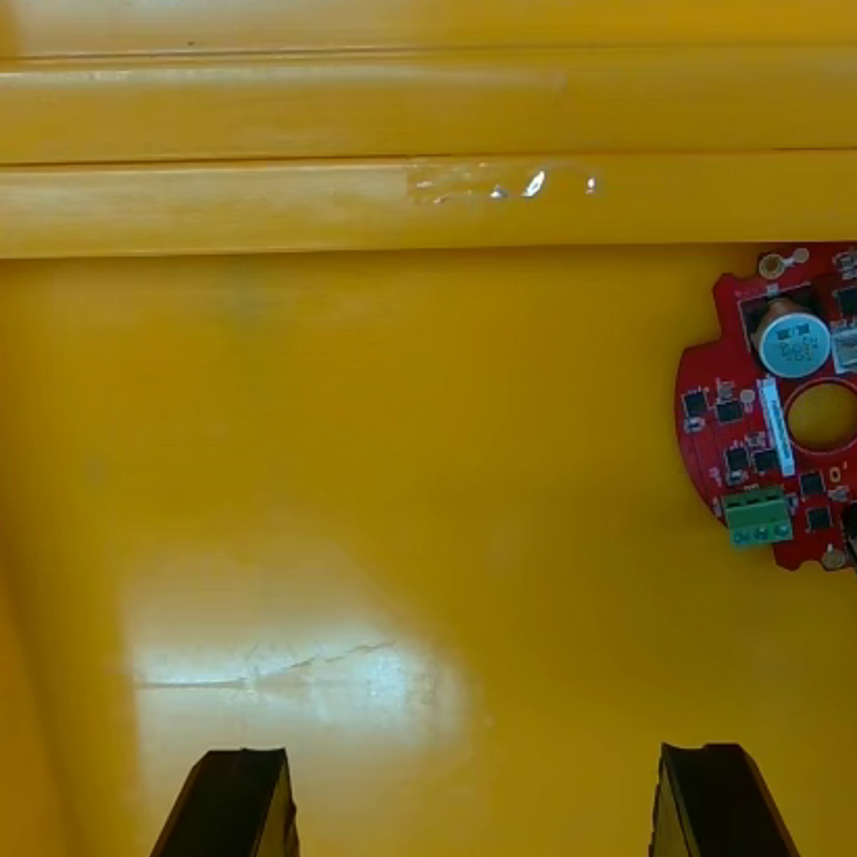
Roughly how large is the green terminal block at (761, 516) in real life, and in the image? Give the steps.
Real size ≈ 1.6 cm
Edges: (726, 524), (787, 511)
Apparent size = √((787 − 726)² + (524 − 511)²) = 62 px
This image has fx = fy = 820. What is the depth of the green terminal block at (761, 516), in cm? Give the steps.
Distance = focal length × real size / apparent size = 820 × 1.6 / 62 = 21.2 cm
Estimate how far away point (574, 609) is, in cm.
23.4
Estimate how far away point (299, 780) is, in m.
0.252
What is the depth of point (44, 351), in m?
0.208
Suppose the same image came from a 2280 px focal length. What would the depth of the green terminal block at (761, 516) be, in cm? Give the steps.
Distance = focal length × real size / apparent size = 2280 × 1.6 / 62 = 58.8 cm
